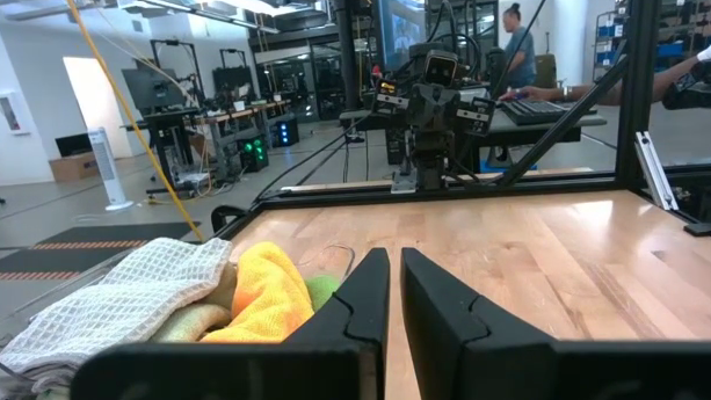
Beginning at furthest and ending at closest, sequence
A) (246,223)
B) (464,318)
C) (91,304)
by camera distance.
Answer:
(246,223)
(91,304)
(464,318)

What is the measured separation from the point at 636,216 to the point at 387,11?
2.780 feet

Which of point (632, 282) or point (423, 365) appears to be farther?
point (632, 282)

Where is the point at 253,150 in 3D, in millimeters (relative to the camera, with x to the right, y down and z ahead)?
(-1373, -670, 5074)

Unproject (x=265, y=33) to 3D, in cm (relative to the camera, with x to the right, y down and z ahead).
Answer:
(-124.4, -229.5, 516.8)

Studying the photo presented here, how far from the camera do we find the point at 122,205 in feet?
14.150

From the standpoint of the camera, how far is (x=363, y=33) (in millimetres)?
1212

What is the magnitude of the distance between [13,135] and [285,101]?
3.737m

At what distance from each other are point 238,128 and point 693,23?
529.9cm

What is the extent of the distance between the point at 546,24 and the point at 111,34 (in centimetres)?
534.6

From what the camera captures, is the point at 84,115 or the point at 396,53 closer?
the point at 396,53

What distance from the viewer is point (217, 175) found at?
4.813 metres

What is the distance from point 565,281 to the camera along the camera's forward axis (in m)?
0.427

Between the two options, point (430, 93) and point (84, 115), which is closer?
point (430, 93)

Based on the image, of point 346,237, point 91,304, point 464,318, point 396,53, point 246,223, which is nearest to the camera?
point 464,318

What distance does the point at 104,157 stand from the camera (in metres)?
4.480

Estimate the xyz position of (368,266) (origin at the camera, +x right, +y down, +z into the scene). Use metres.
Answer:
(0.003, 0.016, 0.091)

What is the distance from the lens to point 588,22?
4.180 metres

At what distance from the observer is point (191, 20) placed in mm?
5005

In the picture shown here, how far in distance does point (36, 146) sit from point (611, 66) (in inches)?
265.08

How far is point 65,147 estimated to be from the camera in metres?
5.372

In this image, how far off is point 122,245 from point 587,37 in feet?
17.136

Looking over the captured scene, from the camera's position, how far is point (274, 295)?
0.283m
